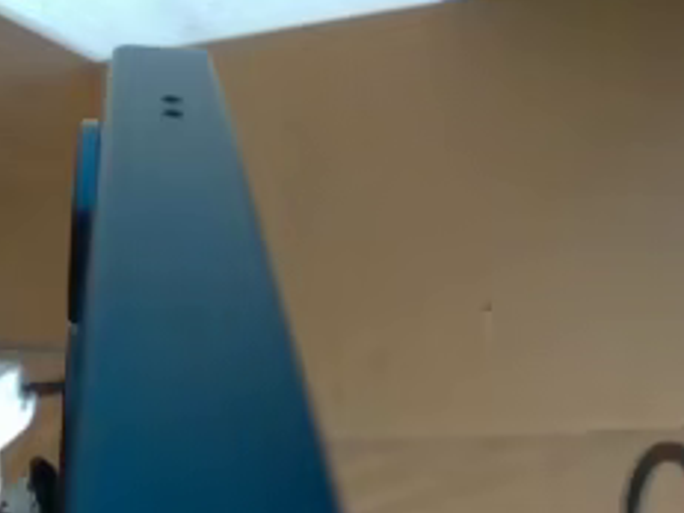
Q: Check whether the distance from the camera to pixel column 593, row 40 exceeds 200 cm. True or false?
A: False
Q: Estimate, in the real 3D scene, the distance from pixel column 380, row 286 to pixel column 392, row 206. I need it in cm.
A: My estimate is 7.7 cm.
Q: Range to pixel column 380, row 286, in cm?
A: The camera is 95.8 cm from pixel column 380, row 286.
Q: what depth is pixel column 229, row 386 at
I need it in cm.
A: About 8.5 cm.
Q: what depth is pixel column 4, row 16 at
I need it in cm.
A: Somewhere near 75.4 cm.
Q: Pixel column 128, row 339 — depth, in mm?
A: Pixel column 128, row 339 sits about 87 mm away.
